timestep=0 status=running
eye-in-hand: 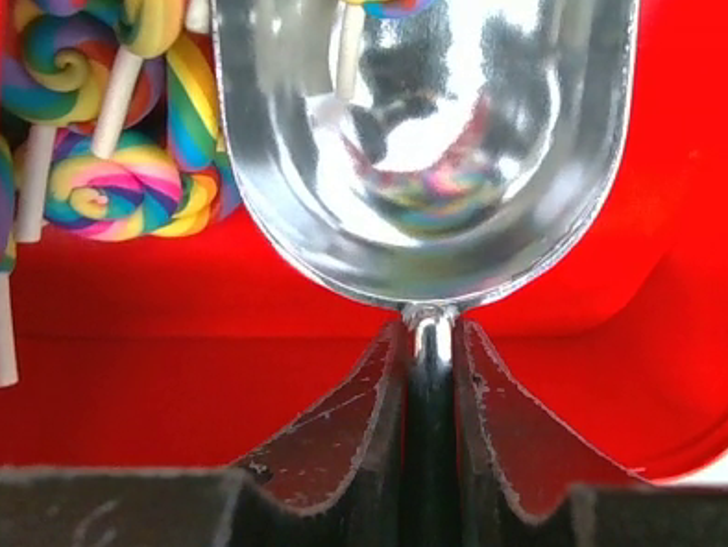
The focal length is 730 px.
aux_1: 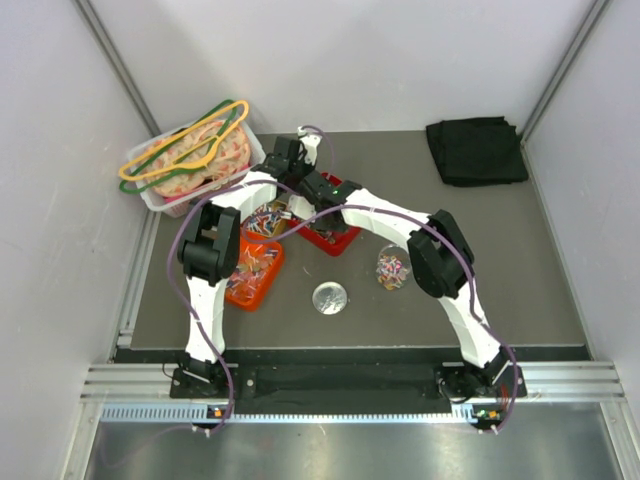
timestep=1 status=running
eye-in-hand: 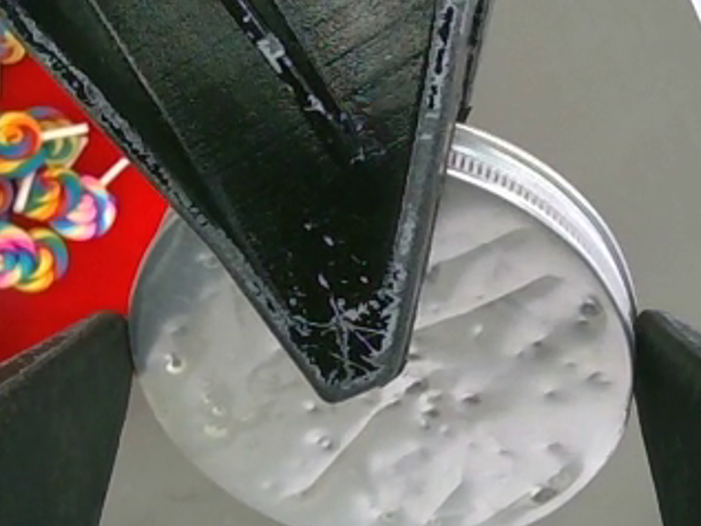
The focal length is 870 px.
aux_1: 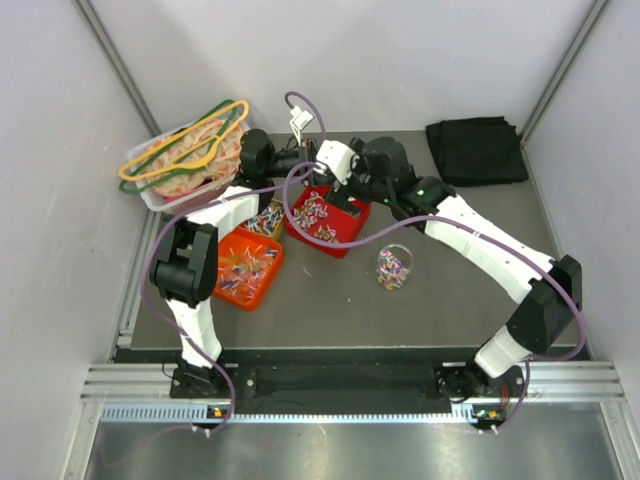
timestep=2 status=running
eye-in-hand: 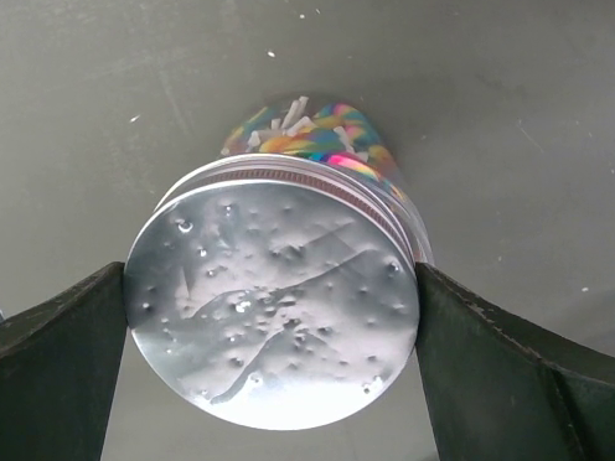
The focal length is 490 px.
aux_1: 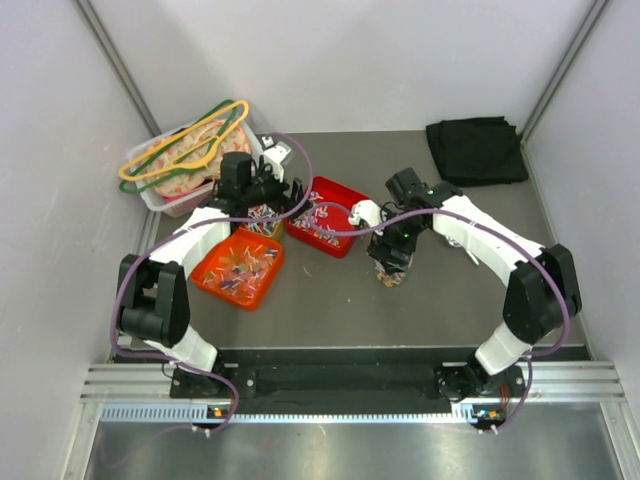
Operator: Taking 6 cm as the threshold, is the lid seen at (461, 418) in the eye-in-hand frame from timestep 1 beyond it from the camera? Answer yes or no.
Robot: yes
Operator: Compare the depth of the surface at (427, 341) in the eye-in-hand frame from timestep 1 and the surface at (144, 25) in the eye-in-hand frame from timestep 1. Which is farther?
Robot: the surface at (427, 341) in the eye-in-hand frame from timestep 1
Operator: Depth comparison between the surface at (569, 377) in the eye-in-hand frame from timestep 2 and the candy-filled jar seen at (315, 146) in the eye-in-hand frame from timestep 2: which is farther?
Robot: the candy-filled jar seen at (315, 146) in the eye-in-hand frame from timestep 2
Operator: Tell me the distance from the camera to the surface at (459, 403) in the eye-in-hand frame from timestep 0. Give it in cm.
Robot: 9.9 cm
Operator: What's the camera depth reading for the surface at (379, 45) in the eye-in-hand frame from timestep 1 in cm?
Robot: 10.5 cm
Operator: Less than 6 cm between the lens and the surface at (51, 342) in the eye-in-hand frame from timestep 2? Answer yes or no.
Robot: no
